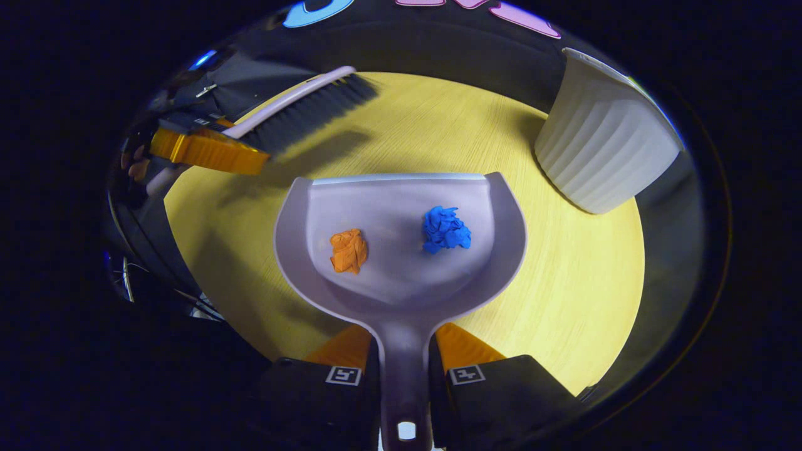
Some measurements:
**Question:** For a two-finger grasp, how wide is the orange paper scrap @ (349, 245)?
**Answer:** About 0.03 metres.

